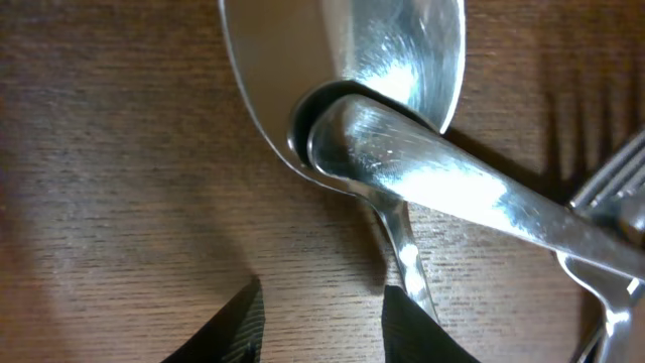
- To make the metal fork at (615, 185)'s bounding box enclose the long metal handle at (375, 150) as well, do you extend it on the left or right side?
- left
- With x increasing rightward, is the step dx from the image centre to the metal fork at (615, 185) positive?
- yes
